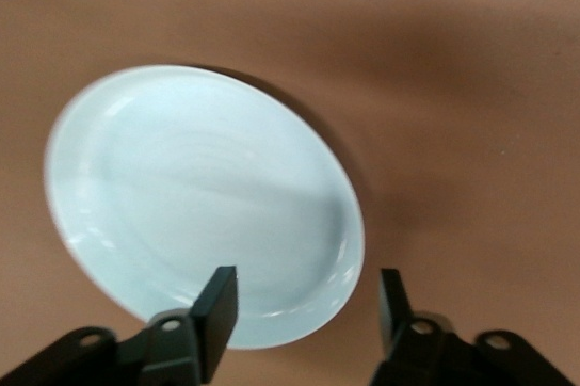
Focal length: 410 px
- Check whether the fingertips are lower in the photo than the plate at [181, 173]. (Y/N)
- Y.
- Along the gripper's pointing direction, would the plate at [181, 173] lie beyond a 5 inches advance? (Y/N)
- N
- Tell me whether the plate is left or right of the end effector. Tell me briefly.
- Left, as far as I can tell.
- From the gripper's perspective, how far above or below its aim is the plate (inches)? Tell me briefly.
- Go 1.2 inches up.
